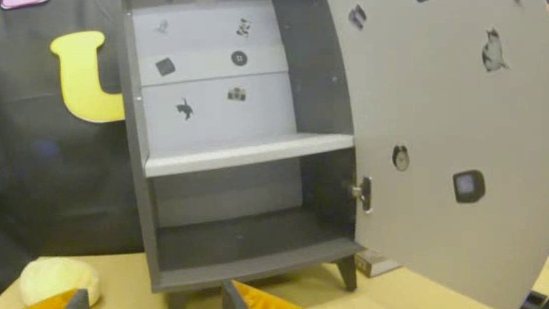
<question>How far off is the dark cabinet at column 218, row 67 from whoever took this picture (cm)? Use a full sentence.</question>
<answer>Looking through the camera, the dark cabinet at column 218, row 67 is about 70.0 cm away.</answer>
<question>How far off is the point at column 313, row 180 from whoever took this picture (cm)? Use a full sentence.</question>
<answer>The point at column 313, row 180 sits 69.4 cm from the camera.</answer>
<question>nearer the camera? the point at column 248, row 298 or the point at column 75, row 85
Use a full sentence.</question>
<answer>Comparing how far the point at column 248, row 298 and the point at column 75, row 85 are from the camera, the nearer is the point at column 248, row 298.</answer>
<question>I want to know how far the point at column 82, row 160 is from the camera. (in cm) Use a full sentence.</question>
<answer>The distance from the camera to the point at column 82, row 160 is 70.6 cm.</answer>
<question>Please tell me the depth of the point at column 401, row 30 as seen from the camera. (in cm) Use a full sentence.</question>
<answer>The distance from the camera to the point at column 401, row 30 comes out to 36.1 cm.</answer>
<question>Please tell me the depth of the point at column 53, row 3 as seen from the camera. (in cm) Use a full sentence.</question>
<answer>By my estimate, the point at column 53, row 3 is 67.1 cm from the camera.</answer>
